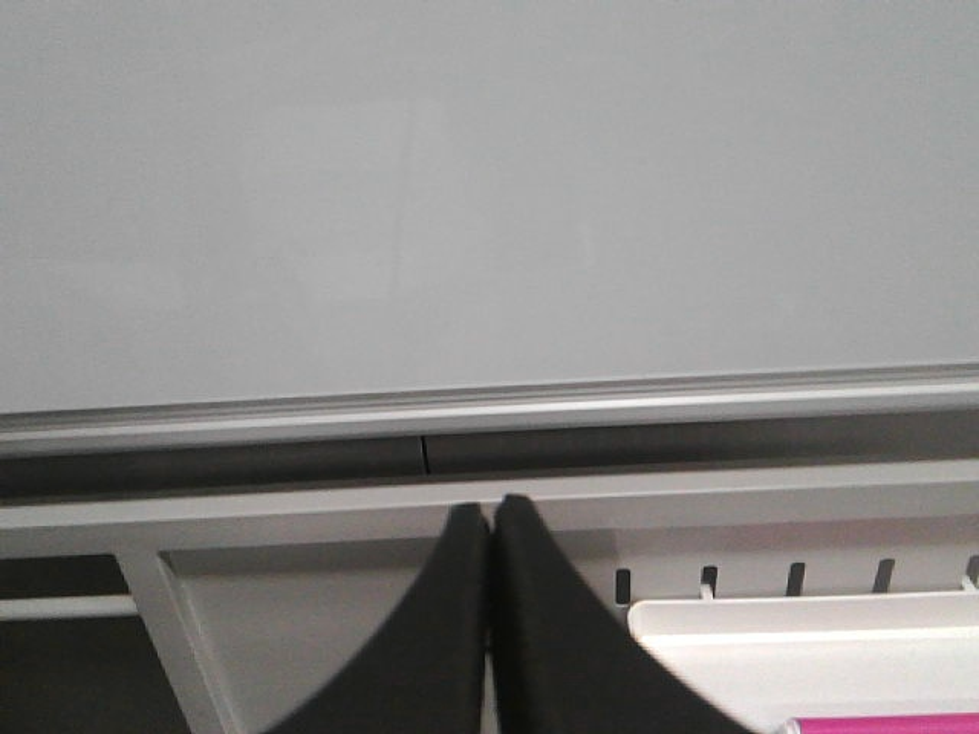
approach-axis distance from fingertips to the white tray @ 796,627 = 20 cm
fingertip aim correction toward the white tray @ 796,627 = right by 15 cm, then down by 18 cm
